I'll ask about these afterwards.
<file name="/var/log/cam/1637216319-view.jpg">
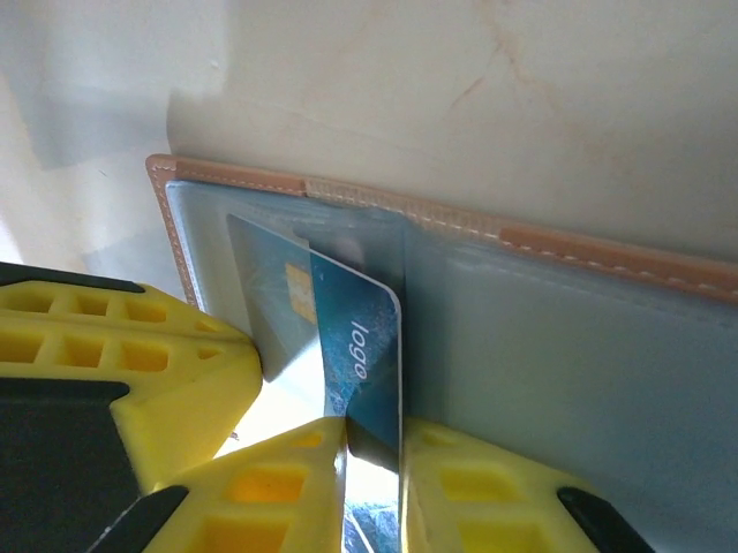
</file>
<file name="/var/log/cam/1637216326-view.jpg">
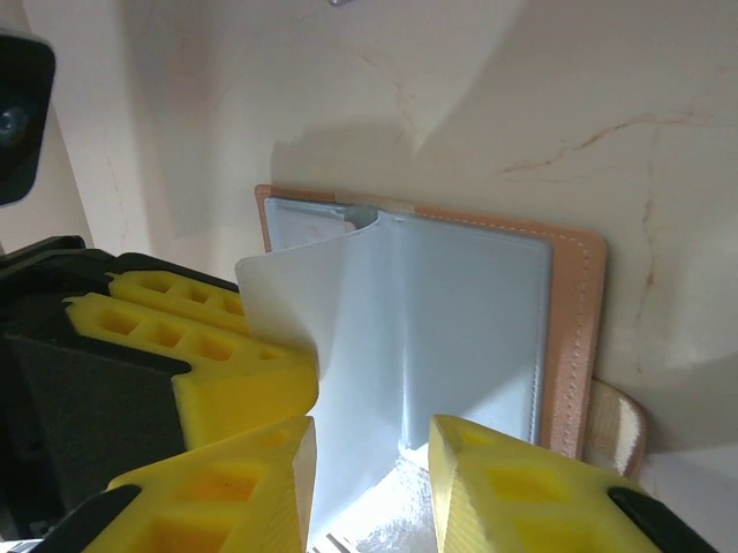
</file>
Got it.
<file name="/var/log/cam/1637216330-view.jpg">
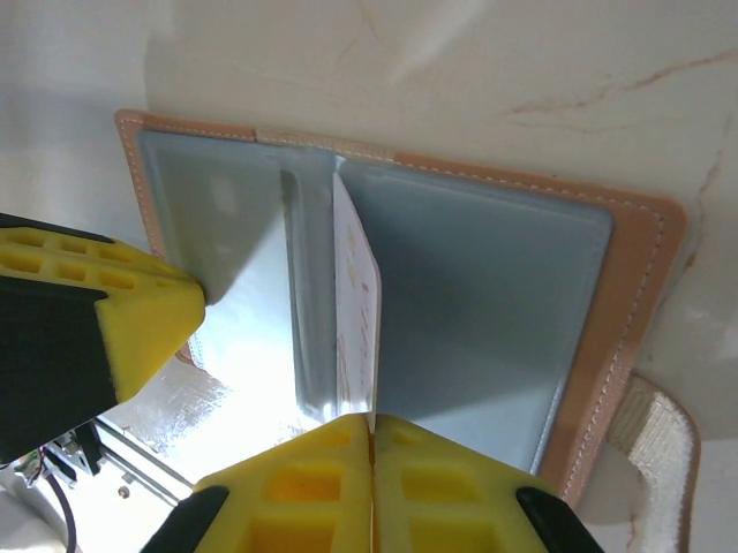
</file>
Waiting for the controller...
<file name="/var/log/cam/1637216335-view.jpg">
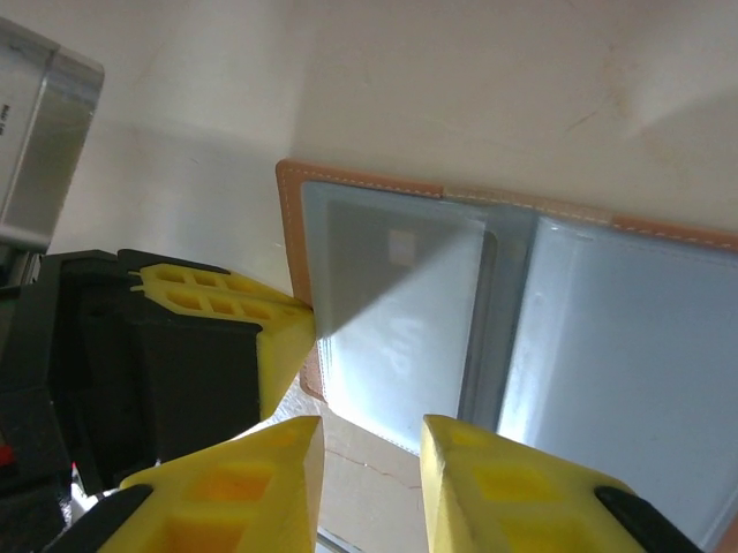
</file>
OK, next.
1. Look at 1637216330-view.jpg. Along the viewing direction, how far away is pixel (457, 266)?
107mm
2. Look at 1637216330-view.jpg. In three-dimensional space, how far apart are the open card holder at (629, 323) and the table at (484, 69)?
59mm
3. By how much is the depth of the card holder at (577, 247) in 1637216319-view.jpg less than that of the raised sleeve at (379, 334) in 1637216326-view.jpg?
87mm
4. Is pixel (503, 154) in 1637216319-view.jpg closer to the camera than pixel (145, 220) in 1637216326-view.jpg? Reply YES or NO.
YES
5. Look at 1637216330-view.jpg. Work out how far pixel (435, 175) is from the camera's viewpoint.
101mm
